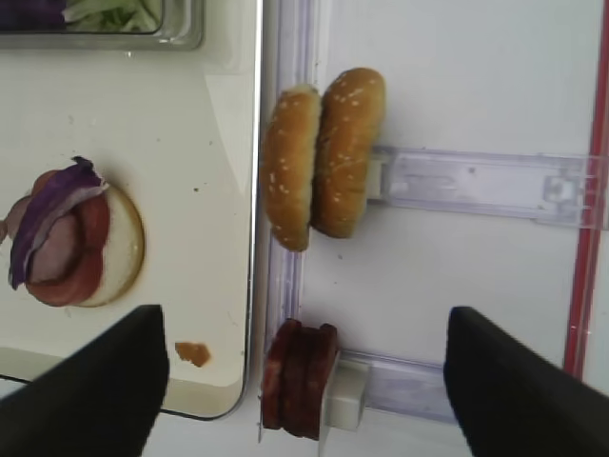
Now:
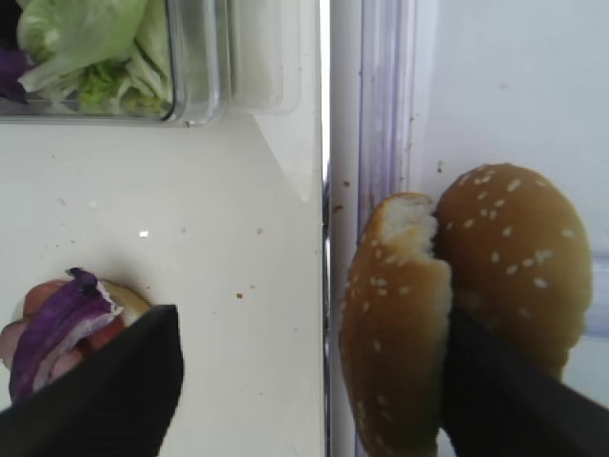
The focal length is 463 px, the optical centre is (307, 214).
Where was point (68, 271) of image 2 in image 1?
[73, 159]
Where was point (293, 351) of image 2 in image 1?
[230, 231]
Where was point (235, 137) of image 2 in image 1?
[201, 73]
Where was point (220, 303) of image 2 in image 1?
[180, 196]
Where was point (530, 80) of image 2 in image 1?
[385, 39]
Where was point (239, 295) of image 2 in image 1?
[195, 189]
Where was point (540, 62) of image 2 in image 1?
[390, 28]
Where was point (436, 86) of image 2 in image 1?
[331, 41]
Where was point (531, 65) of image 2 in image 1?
[385, 29]
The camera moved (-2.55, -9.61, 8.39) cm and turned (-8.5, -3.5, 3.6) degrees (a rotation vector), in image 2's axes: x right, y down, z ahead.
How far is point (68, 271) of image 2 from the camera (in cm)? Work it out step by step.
In image 1: (73, 159)
Lens distortion: small
With the camera's turn undone = (73, 159) rotated by (8.5, 3.5, -3.6) degrees = (97, 104)
Disparity in y = 104 - 271 = -167 px
Pixels from centre = 104 - 214 = -110 px
Depth = (focal length · move down - pixels from centre · move ahead) / disparity = (463 · (-9.61) - (-110) · 8.39) / (-167) = (-4449.43 - (-922.9)) / (-167) = -3526.53 / (-167) = 21.1 cm
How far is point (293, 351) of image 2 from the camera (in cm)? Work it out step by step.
In image 1: (230, 231)
Lens distortion: small
With the camera's turn undone = (230, 231) rotated by (8.5, 3.5, -3.6) degrees = (258, 166)
Disparity in y = 166 - 351 = -185 px
Pixels from centre = 166 - 214 = -48 px
Depth = (focal length · move down - pixels from centre · move ahead) / disparity = (463 · (-9.61) - (-48) · 8.39) / (-185) = (-4449.43 - (-402.72)) / (-185) = -4046.71 / (-185) = 21.9 cm
